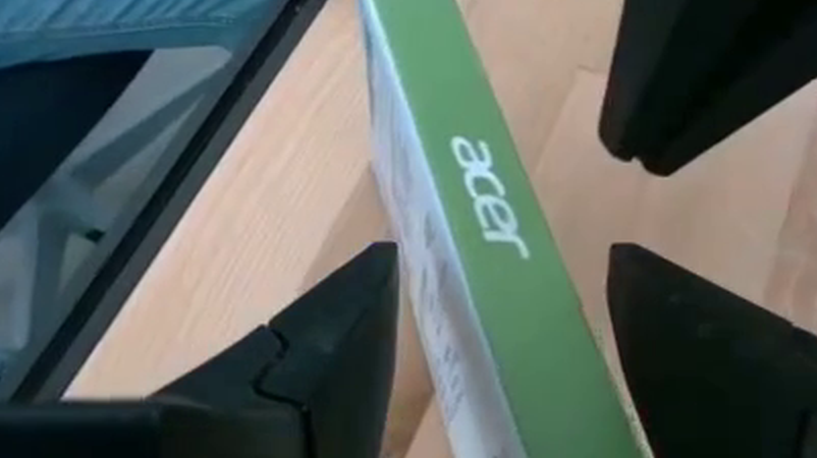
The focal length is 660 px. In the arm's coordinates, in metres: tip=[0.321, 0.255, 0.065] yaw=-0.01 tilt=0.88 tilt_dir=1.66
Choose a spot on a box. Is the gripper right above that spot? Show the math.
Box: pixel (542, 440)
Spot straight below the gripper: (502, 267)
Error right in the image: about 0.004 m
Error up in the image: about -0.028 m
Image right, in the arm's axes = (cos(yaw), sin(yaw)) = (cos(-0.01), sin(-0.01)) = (1.000, -0.010)
Image up, in the arm's axes = (-sin(yaw), cos(yaw)) = (0.010, 1.000)
Move = error right * image right + error up * image up = 0.004 * (1.000, -0.010) + (-0.028) * (0.010, 1.000) = (0.004, -0.028) m
Target = tip + move = (0.321, 0.255) + (0.004, -0.028) = (0.325, 0.227) m
Distance to move = sqrt(0.004^2 + (-0.028)^2) = 0.028 m
Lined up (within 0.02 m)? 0.028 >= 0.02, so no
